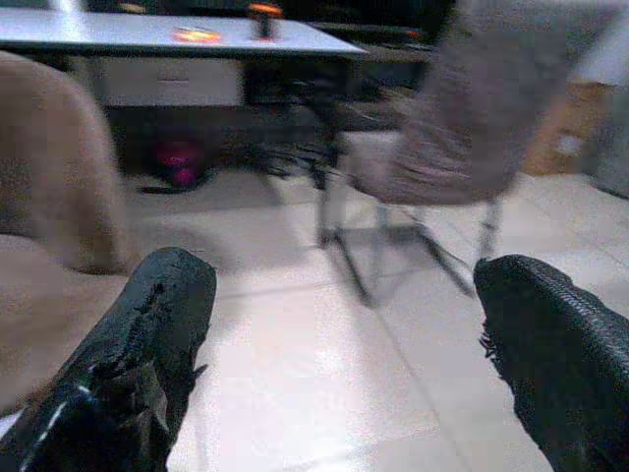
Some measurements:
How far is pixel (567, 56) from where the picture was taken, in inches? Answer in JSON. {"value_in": 32}
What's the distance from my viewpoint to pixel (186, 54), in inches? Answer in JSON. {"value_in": 38}
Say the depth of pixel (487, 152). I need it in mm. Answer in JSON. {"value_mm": 931}
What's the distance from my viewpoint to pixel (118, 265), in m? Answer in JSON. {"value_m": 0.74}
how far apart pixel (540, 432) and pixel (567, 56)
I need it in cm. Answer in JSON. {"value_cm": 96}
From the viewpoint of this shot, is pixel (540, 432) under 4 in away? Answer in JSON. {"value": true}
